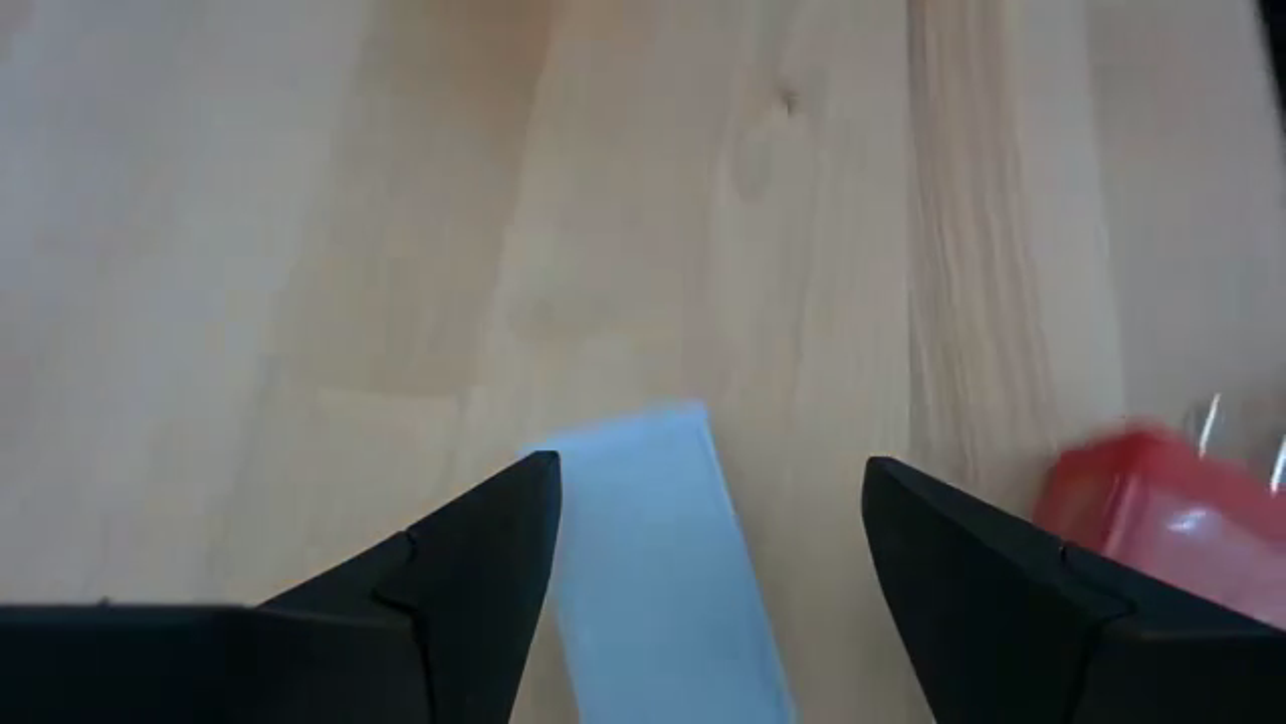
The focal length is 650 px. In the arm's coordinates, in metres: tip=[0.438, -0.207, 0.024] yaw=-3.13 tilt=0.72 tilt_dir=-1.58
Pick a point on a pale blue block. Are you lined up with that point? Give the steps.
Pale blue block: at (654, 554)
Spot straight below the gripper: (698, 502)
Offset right in the image ~ -0.009 m
Offset up in the image ~ -0.010 m
Image right, in the arm's axes = (cos(yaw), sin(yaw)) = (cos(-3.13), sin(-3.13)) = (-1.000, -0.012)
Image up, in the arm's axes = (-sin(yaw), cos(yaw)) = (0.012, -1.000)
Move = offset right * image right + offset up * image up = -0.009 * (-1.000, -0.012) + (-0.010) * (0.012, -1.000) = (0.009, 0.010) m
Goal = tip + move = (0.438, -0.207) + (0.009, 0.010) = (0.447, -0.197) m
Length of the move = sqrt(0.009**2 + 0.010**2) = 0.013 m
Lined up (within 0.02 m)? 0.013 < 0.02, so yes
